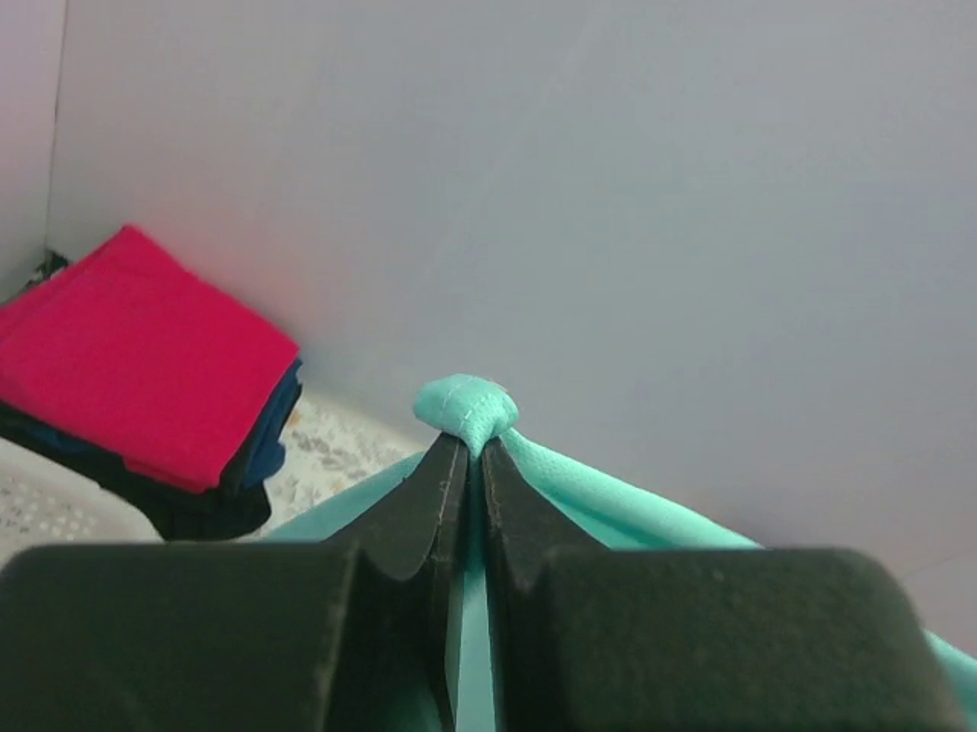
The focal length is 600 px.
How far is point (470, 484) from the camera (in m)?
0.126
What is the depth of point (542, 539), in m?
0.081
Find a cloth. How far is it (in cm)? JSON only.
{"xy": [127, 334], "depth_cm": 57.3}
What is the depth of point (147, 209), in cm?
61.7
